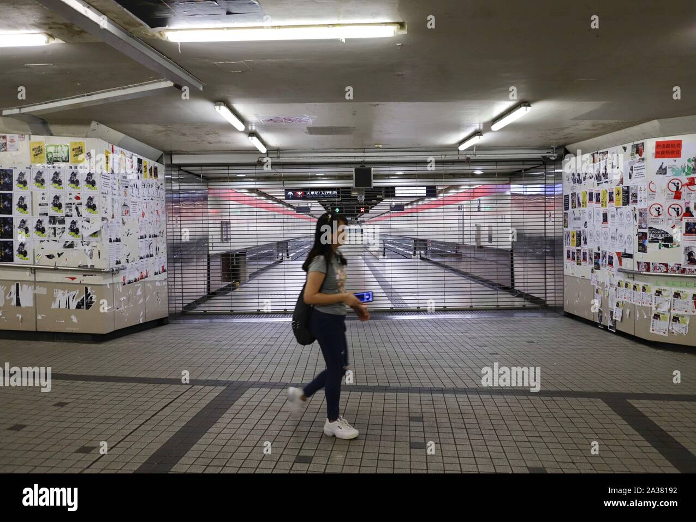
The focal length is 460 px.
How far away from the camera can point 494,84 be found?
16.4 ft

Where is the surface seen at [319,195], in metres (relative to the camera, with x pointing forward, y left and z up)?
(9.22, 0.57, 1.30)

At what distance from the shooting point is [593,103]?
18.4ft

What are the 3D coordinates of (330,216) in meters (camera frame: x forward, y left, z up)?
(3.33, 0.13, 0.32)

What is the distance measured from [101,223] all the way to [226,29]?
3871 millimetres

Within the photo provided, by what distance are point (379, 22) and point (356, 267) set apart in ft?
42.7

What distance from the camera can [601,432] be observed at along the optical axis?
343 centimetres

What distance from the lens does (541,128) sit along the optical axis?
22.8 ft

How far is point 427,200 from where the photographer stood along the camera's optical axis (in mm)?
9485

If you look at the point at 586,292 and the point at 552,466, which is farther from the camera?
the point at 586,292

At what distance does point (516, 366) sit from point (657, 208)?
290 cm

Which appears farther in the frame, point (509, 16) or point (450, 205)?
point (450, 205)

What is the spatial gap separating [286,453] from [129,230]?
512 cm

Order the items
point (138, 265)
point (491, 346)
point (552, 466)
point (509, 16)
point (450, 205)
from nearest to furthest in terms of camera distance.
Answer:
point (552, 466)
point (509, 16)
point (491, 346)
point (138, 265)
point (450, 205)

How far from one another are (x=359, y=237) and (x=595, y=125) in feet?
16.4

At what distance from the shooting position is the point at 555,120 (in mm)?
6476

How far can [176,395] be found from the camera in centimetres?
432

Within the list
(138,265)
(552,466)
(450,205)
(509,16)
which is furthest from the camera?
(450,205)

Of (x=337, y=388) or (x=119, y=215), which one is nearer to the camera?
(x=337, y=388)

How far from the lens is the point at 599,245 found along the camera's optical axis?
7.11 meters

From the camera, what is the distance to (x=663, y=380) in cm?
469

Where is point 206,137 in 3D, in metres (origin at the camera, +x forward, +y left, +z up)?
(7.33, 2.25, 1.95)
